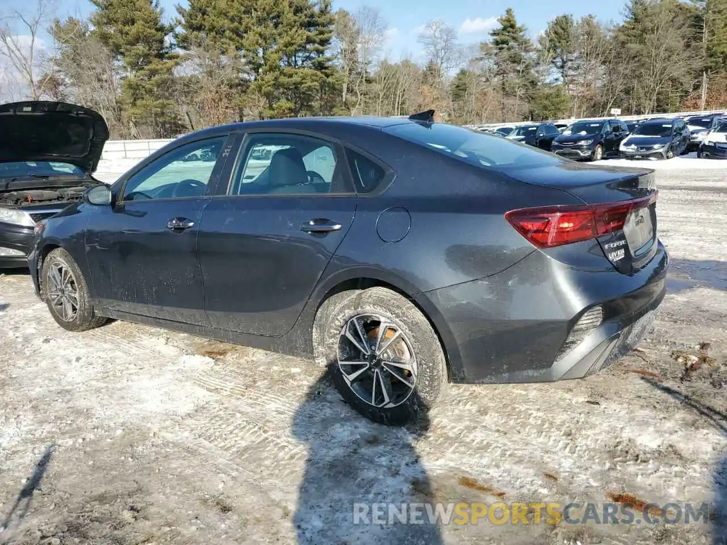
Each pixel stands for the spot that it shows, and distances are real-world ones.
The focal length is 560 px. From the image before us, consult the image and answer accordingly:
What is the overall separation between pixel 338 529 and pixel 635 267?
1.84m

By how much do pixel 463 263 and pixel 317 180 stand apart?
1027mm

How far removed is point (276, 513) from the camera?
7.55ft

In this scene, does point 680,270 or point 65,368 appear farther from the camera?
point 680,270

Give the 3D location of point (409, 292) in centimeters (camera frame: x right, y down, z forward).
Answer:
(22, 10, 269)

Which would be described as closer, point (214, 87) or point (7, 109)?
point (7, 109)

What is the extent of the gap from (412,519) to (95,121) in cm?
645

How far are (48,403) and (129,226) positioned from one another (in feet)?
4.09

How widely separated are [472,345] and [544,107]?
2342 inches

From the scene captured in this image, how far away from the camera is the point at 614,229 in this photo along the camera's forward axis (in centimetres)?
259

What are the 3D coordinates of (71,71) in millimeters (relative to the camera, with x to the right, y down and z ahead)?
(-21798, -15048, 41844)

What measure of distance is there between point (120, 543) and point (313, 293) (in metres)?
1.44

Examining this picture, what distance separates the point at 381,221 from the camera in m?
2.78

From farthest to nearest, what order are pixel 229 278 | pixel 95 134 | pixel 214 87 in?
pixel 214 87 → pixel 95 134 → pixel 229 278

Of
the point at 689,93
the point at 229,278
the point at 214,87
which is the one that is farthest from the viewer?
the point at 689,93

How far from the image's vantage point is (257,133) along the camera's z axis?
3.46m

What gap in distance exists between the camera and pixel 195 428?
3.01m

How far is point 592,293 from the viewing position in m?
2.47

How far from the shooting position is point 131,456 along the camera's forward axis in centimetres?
276

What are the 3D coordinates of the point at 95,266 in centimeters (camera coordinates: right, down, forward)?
(-200, -4, 418)

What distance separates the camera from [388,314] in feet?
9.14

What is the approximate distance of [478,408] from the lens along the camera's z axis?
3117mm

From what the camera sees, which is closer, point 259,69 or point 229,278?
point 229,278
